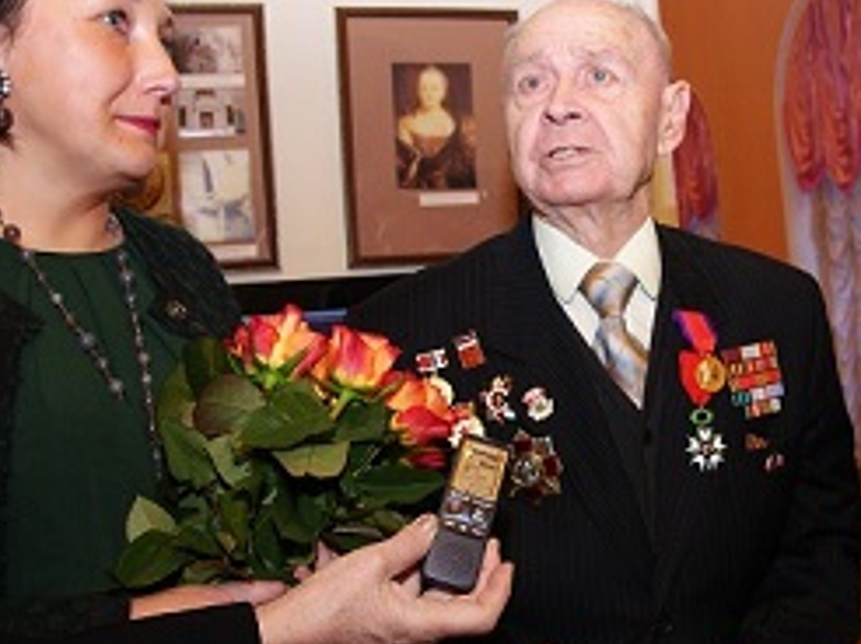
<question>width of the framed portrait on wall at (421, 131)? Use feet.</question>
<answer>0.8 feet, roughly.</answer>
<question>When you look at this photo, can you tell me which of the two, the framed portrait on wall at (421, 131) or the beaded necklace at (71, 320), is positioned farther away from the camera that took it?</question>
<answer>The framed portrait on wall, it's more distant.</answer>
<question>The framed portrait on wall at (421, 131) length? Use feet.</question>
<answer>Best guess, 1.2 feet.</answer>
